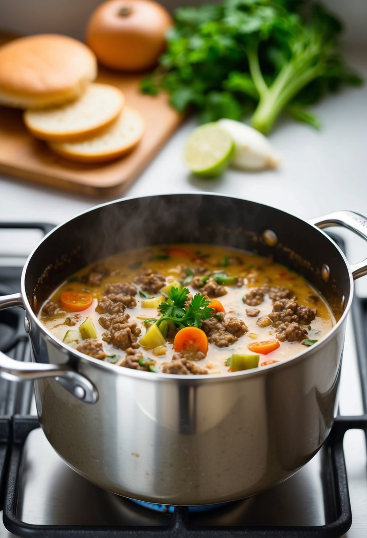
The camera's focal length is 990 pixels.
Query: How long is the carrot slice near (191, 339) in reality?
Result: 0.024 meters
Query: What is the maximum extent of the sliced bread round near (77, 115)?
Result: 0.102 meters
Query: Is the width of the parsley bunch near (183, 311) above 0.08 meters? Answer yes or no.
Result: no
